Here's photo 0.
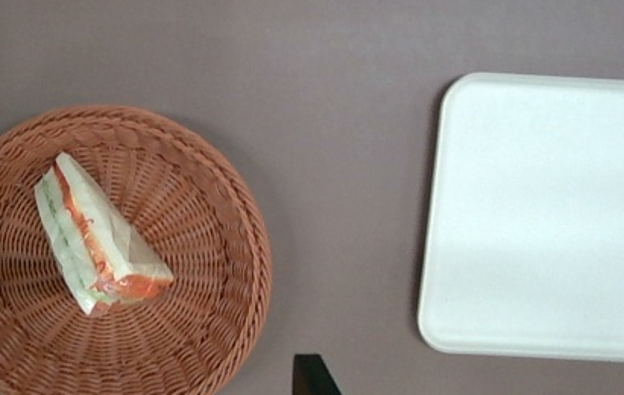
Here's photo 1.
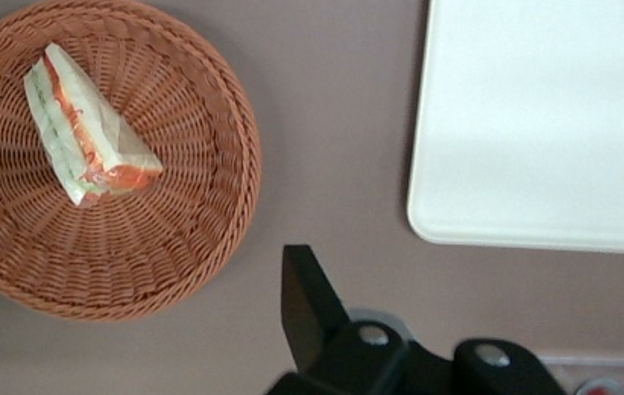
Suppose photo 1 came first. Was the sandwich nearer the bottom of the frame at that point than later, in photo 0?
no
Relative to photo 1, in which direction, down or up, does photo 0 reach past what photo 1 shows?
up
